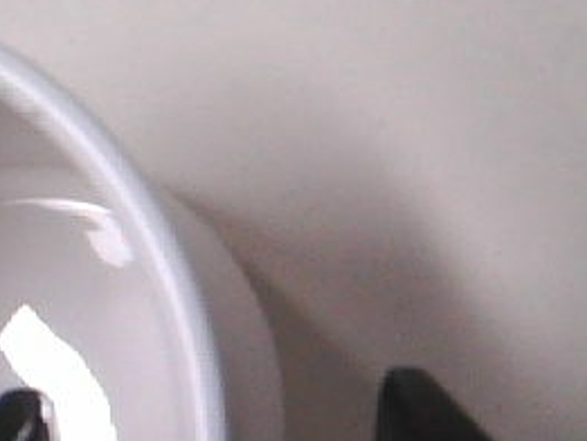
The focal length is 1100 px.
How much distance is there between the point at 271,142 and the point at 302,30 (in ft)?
0.072

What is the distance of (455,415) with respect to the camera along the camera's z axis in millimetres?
104

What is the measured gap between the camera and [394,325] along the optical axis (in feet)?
0.629

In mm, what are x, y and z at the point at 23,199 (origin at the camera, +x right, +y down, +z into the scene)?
(-50, -4, 201)

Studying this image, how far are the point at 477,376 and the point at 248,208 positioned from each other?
1.91 inches

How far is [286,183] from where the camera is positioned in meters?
0.198

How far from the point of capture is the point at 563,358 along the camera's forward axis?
0.616 ft

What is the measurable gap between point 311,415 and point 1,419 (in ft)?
0.307

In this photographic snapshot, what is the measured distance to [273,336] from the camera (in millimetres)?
194

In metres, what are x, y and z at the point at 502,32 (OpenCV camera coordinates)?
(0.037, -0.033, 0.198)

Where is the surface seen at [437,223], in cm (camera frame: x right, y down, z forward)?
(2.5, 0.0, 19.4)

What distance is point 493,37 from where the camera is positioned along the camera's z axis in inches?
7.80

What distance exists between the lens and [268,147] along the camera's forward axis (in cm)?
20.0

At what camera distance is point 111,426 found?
19.1cm

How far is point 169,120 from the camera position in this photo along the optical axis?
7.99 inches
